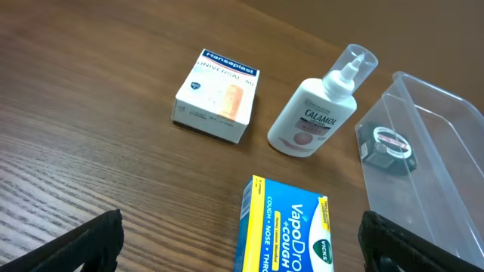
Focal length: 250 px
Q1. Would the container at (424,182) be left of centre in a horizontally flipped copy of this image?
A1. Yes

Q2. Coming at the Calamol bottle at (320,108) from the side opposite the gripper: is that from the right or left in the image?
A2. Right

